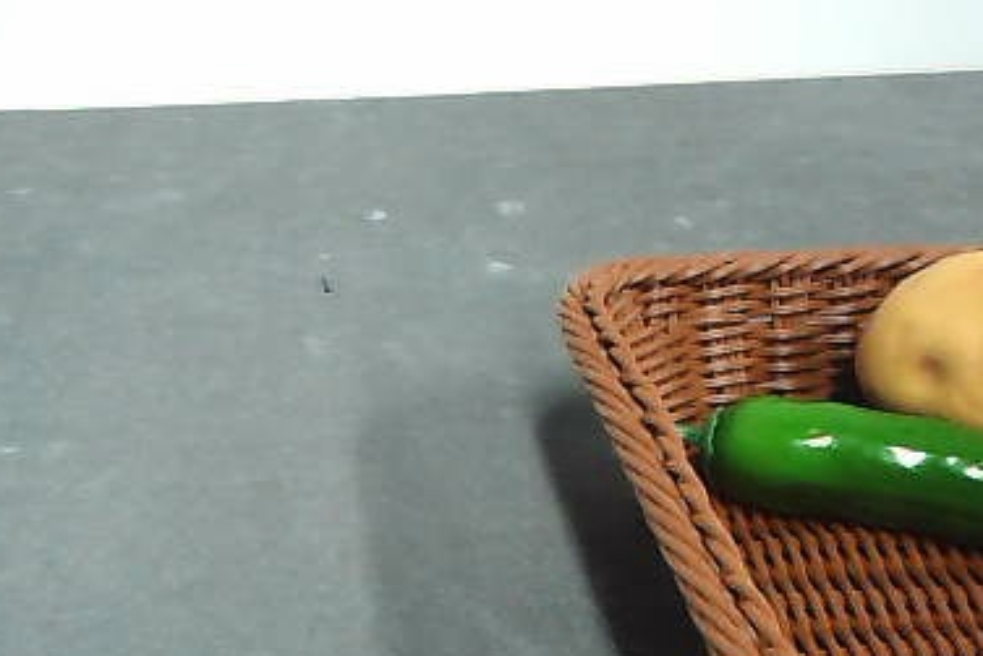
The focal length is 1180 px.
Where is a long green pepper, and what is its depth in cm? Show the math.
Pixel: (835, 461)
Edge pixels: (903, 528), (926, 420)
Span in pixels = √((926 − 903)² + (528 − 420)²) = 110 px
Physical span ≈ 3.0 cm
Distance = focal length × physical span / span in pixels = 1180 × 3.0 / 110 = 32.2 cm
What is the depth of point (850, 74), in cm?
74.0
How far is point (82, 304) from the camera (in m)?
0.50
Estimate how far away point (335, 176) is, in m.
0.62
